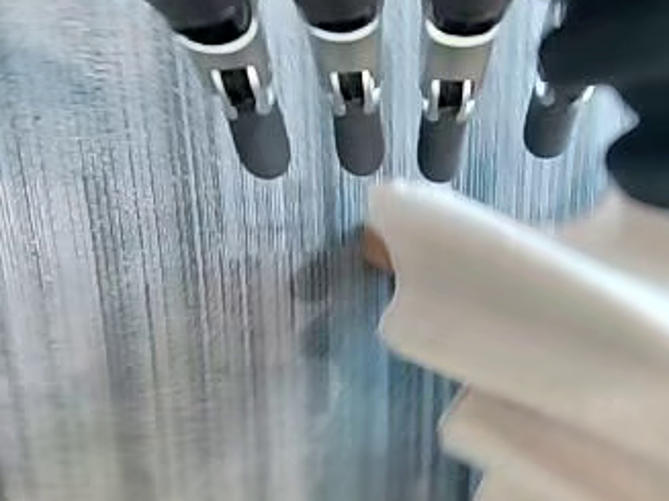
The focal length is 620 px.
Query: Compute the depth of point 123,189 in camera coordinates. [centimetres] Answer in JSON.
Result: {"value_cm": 58.5}
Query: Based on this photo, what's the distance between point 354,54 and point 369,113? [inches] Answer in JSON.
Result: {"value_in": 0.9}
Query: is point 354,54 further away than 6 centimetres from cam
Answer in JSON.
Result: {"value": true}
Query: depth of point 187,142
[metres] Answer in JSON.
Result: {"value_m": 0.587}
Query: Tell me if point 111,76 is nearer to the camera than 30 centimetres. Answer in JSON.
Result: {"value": false}
